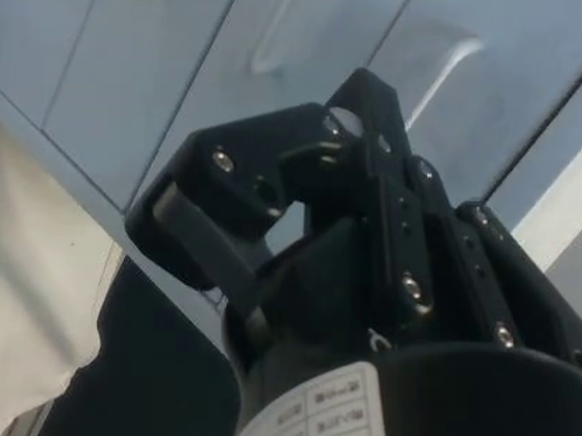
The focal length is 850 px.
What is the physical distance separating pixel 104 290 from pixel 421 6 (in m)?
0.660

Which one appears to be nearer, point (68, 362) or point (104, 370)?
point (68, 362)

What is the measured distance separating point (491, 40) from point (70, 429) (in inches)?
36.92

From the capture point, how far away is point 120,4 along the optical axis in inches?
17.52

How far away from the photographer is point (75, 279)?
85.9cm

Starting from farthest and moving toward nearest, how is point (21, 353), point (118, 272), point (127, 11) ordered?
point (118, 272) → point (21, 353) → point (127, 11)

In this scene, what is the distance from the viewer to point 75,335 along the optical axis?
92.5cm

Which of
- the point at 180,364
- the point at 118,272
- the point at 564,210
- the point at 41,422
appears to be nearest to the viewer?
the point at 564,210

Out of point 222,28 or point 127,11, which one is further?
point 127,11

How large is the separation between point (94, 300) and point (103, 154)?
48.7 centimetres

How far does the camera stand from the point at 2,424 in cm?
95.0

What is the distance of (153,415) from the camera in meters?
1.178

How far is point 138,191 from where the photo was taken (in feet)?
1.518

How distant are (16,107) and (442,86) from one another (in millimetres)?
270

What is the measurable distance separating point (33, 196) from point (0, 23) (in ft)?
0.755

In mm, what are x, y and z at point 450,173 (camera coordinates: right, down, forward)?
(66, -18, 361)

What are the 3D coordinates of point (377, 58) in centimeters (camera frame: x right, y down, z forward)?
(3.7, -6.8, 37.1)

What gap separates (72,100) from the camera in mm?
477

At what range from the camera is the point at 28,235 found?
2.409 ft

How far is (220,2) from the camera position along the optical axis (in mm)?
411

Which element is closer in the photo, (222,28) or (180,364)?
(222,28)

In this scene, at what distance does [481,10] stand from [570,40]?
0.037 meters

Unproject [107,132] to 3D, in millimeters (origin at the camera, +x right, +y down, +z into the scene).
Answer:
(-101, -47, 467)
